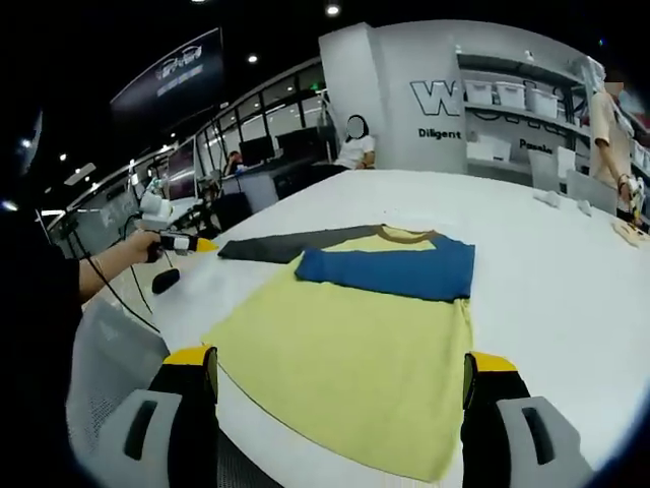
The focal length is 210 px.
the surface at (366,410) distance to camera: 0.17 meters
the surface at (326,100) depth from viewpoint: 2.18 meters
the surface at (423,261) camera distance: 0.36 meters
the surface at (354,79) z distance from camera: 1.94 meters
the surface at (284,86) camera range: 3.05 meters
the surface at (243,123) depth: 4.00 meters
